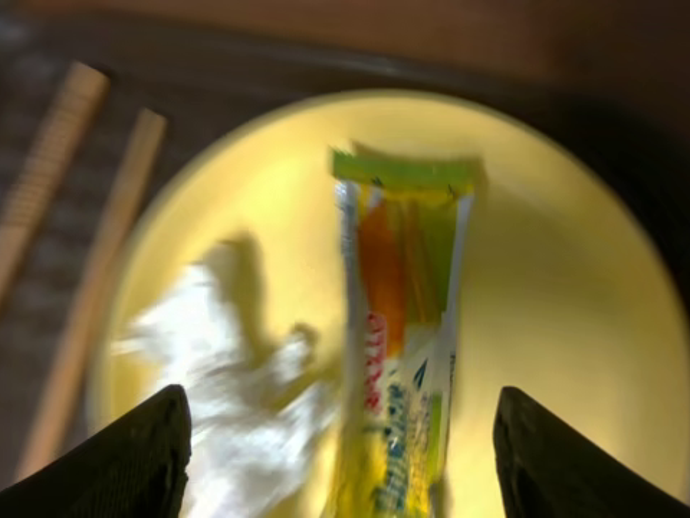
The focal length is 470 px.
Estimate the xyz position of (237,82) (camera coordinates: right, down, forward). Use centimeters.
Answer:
(-4.4, -7.2, 18.9)

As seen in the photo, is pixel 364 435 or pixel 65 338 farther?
pixel 65 338

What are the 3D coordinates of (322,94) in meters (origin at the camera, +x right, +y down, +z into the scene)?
(-0.009, -0.065, 0.183)

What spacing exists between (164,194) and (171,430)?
12.6 centimetres

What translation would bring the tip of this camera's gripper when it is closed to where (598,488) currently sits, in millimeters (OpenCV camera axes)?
(33, -6, -37)

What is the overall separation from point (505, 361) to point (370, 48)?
0.130 meters

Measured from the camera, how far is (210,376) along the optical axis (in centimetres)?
15.5

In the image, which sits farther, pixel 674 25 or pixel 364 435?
pixel 674 25

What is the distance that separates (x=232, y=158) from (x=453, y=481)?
0.135 metres

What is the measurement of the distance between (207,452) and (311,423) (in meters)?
0.035

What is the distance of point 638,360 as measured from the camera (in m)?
0.143

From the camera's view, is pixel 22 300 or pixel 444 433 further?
pixel 22 300

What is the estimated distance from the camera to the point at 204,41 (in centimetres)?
19.4

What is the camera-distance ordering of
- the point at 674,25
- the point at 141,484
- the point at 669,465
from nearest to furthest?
1. the point at 141,484
2. the point at 669,465
3. the point at 674,25

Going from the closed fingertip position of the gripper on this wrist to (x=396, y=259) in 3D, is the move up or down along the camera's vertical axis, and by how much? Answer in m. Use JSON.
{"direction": "up", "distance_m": 0.034}

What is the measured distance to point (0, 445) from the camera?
0.599 feet

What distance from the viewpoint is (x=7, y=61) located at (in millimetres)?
204

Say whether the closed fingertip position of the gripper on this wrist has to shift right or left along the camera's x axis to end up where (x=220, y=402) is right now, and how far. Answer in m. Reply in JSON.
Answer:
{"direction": "left", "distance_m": 0.039}

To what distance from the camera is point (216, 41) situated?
0.633 ft

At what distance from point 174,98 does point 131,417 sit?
15.2cm

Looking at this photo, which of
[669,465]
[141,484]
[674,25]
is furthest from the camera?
[674,25]

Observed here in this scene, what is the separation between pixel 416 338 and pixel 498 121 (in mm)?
76

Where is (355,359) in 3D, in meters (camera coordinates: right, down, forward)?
(0.003, 0.032, 0.152)

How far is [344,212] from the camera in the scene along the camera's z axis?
161 mm

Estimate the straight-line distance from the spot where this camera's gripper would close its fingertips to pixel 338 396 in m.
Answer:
0.065

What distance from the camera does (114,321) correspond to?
164mm

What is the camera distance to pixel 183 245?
0.169 m
